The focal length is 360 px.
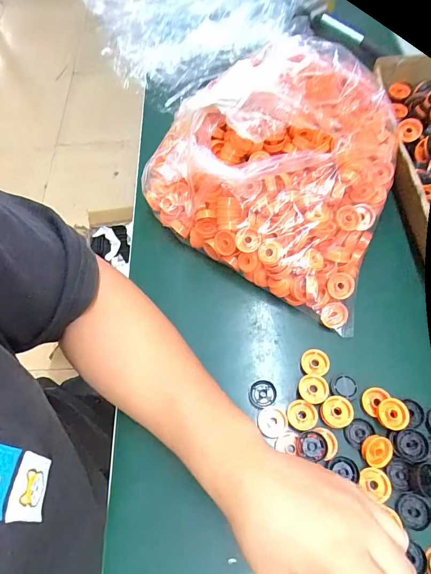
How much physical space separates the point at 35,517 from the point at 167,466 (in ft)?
0.379

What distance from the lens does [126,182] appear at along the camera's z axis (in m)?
1.647

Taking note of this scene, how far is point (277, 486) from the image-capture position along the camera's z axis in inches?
9.25

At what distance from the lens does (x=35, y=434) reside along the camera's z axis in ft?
0.767

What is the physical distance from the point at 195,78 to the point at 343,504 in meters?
0.533

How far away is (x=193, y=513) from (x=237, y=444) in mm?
96

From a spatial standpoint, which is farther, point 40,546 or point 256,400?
point 256,400

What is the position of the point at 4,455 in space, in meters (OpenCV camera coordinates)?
(-0.118, 0.094, 0.202)

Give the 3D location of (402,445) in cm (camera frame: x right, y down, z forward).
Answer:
(15.9, 13.5, 30.7)

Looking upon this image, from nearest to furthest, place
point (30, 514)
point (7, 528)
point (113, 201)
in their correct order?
point (7, 528)
point (30, 514)
point (113, 201)

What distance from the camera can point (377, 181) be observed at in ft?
1.227

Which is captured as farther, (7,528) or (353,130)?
(353,130)

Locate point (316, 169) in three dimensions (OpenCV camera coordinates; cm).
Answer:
(9.9, -11.5, 35.3)

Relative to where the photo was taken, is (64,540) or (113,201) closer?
(64,540)

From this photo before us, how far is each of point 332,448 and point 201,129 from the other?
34.0 centimetres

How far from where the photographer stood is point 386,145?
38.7 centimetres

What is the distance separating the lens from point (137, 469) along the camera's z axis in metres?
0.319

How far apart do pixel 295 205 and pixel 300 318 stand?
114 millimetres

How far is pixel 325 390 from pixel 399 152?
0.870 feet

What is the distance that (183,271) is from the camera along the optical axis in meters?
0.453

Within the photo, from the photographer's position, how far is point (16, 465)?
0.691 ft

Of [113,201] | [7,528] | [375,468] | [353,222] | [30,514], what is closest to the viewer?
[7,528]

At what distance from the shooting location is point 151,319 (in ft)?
1.076
